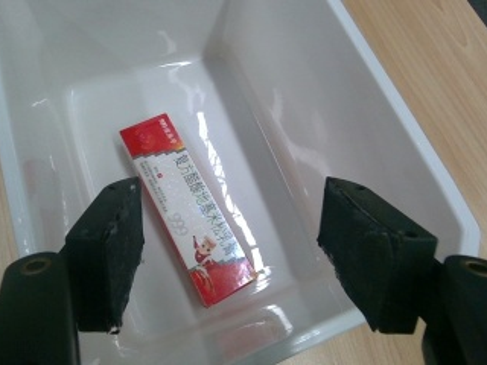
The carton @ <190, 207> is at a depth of 235 mm.
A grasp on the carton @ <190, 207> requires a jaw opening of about 38 mm.
